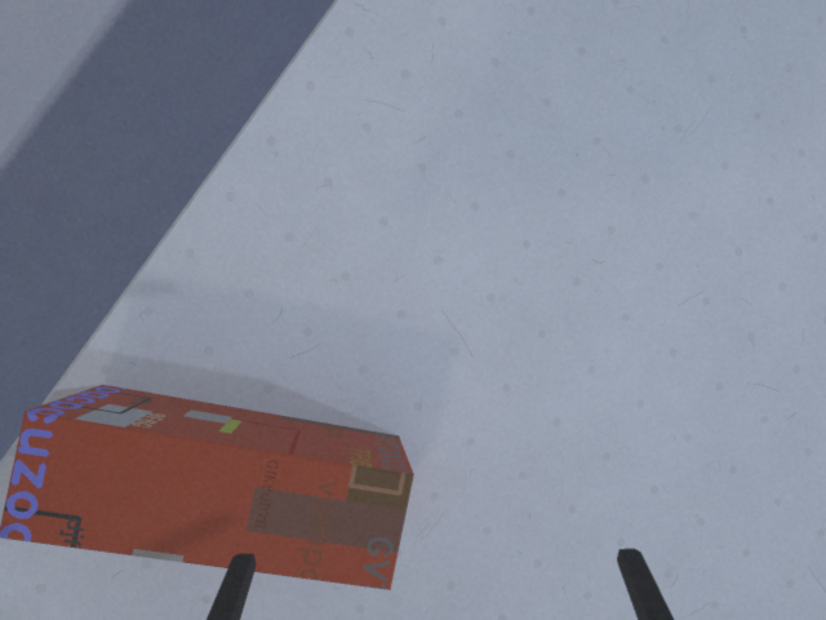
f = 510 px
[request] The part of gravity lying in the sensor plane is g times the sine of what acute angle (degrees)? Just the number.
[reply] 7
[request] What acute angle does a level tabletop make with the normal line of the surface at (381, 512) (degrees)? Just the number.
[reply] 90
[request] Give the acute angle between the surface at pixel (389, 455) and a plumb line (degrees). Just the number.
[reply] 0
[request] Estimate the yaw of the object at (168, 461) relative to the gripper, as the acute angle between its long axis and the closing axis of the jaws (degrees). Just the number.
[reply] 13
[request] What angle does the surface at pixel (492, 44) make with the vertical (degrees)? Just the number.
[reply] 90
